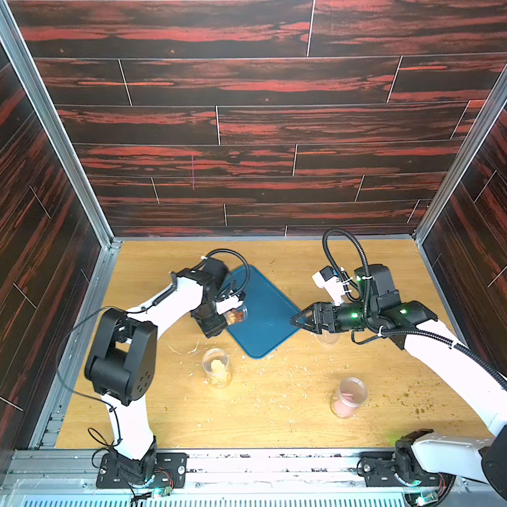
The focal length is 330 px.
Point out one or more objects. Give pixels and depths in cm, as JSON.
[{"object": "clear jar with yellow cookies", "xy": [216, 362], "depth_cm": 86.2}, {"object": "aluminium front rail", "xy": [219, 477], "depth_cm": 75.1}]
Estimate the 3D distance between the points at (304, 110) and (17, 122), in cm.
72.0
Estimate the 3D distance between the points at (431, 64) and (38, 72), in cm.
97.0
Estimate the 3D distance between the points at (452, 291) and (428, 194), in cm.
33.4
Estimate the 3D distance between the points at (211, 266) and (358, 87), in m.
0.587
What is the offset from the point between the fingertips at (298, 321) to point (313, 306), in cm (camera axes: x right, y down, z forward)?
1.7, -4.5, -8.7
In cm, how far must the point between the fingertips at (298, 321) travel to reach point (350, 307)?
13.4
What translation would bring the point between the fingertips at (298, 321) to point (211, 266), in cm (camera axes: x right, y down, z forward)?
-20.6, -13.1, 1.7
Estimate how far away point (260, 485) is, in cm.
73.1
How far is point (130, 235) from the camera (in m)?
1.267
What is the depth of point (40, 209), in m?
0.876
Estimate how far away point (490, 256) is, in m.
0.890
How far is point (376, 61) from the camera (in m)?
0.785
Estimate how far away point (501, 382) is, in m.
0.451
